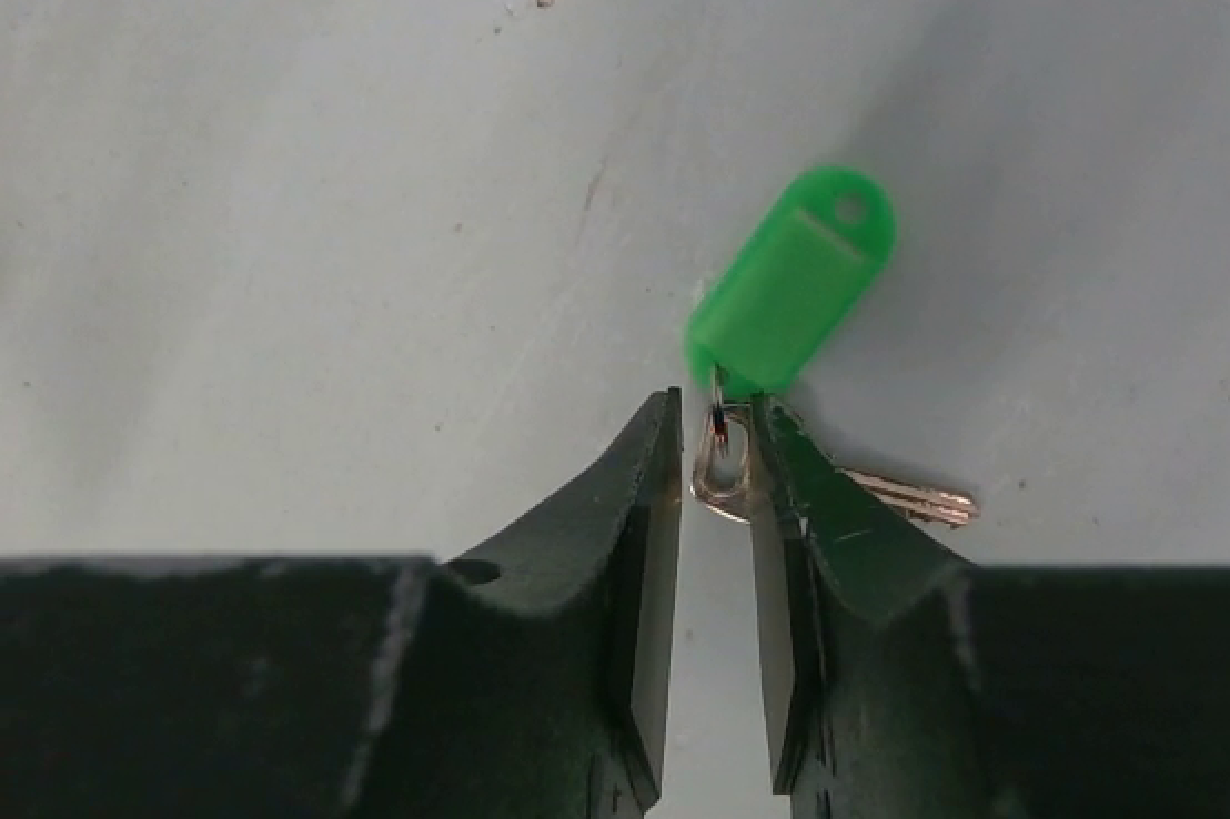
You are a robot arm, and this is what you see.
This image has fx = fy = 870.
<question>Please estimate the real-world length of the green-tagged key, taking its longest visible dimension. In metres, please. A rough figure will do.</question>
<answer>It measures roughly 0.05 m.</answer>
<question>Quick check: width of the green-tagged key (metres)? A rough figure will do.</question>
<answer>Something like 0.02 m.</answer>
